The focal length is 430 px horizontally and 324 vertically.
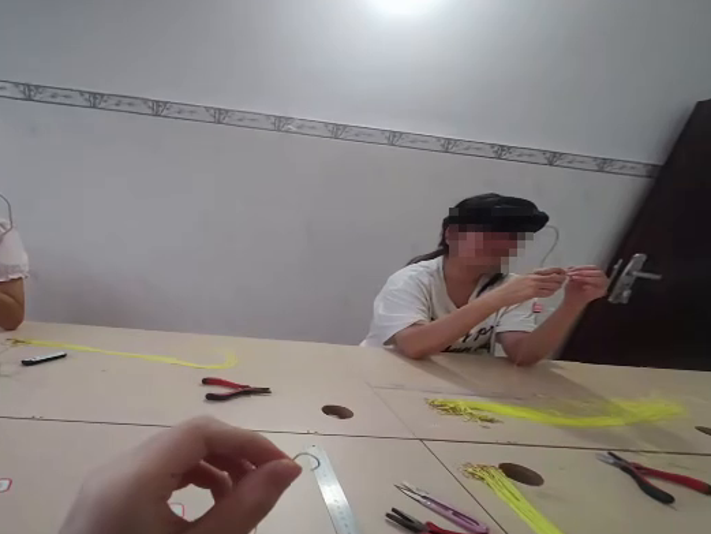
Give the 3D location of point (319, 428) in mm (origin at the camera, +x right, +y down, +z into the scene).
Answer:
(-48, 316, 603)

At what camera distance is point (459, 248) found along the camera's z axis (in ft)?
3.939

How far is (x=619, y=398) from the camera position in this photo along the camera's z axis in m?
1.061

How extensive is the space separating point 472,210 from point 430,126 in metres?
1.158

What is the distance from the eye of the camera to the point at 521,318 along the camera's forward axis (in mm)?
1337

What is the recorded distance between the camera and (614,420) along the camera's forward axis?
0.900m

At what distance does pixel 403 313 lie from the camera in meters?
1.188

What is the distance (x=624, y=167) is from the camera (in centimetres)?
246.7

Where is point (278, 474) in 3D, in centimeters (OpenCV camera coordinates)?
(-2.6, 9.9, 14.0)

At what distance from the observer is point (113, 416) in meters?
0.514

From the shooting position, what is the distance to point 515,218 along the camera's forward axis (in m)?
1.220

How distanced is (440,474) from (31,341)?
82.9 cm

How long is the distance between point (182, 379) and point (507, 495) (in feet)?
1.705

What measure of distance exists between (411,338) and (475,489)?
60.8 cm

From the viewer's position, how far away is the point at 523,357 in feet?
3.768

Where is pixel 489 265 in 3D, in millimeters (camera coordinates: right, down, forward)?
(318, 9, 1234)
